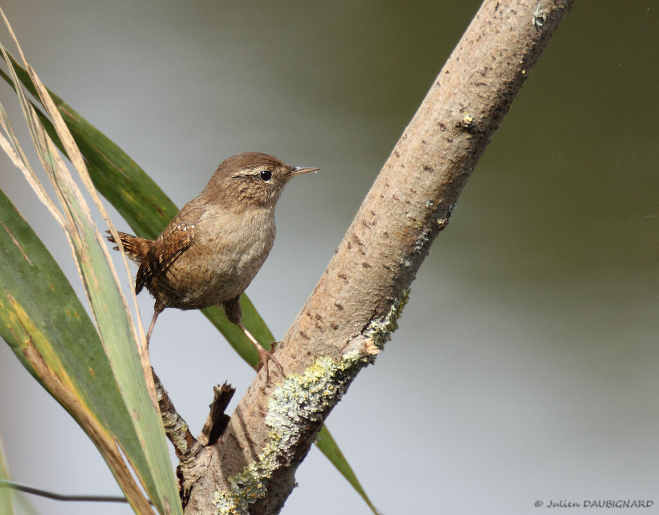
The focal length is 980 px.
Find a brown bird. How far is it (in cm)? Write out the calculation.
Pixel: (216, 241)
Opposite edges: (147, 342), (279, 160)
Size in pixels = √((279 − 147)² + (342 − 160)²) = 225 px
Physical size ≈ 8.3 cm
Distance = focal length × physical size ÷ size in pixels = 980 × 8.3 ÷ 225 = 36.2 cm
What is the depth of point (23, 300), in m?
0.249
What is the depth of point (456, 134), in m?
0.258
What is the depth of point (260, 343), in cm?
33.4
